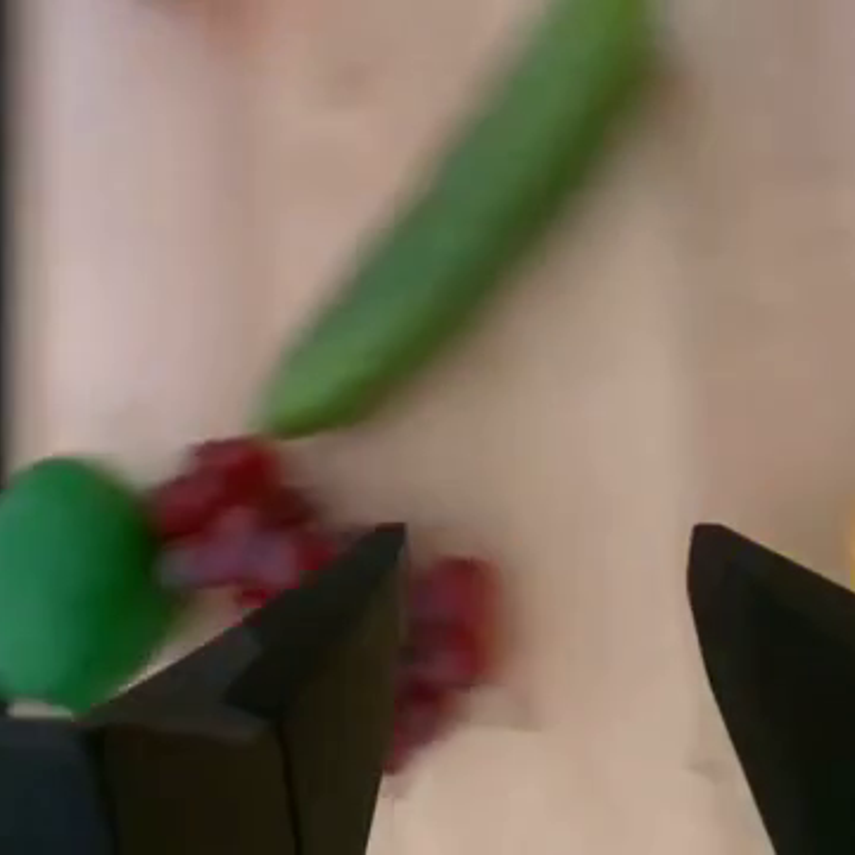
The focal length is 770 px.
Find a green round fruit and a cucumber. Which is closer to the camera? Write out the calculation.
Green round fruit: pixel (67, 606), depth ≈ 23.8 cm
Cucumber: pixel (435, 262), depth ≈ 20.4 cm
Compare the depths: 20.4 < 23.8
Answer: cucumber
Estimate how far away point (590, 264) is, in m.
0.219
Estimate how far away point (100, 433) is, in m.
0.314
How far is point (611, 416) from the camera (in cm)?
21.4
